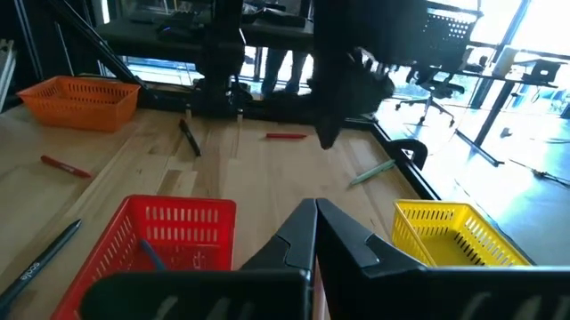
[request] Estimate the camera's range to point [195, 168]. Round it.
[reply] 45 cm
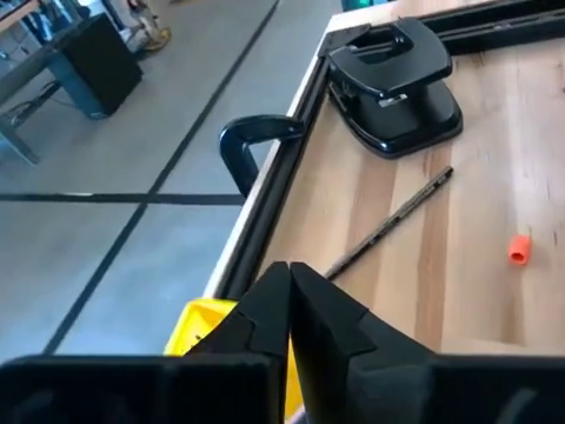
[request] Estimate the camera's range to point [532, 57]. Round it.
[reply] 39 cm
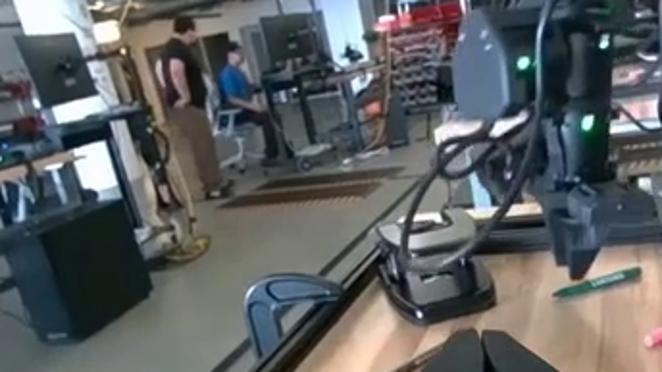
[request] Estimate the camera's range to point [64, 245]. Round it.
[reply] 323 cm
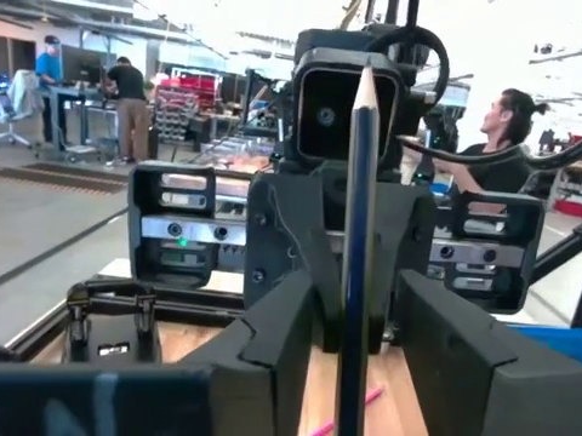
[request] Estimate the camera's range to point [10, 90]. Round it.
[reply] 490 cm
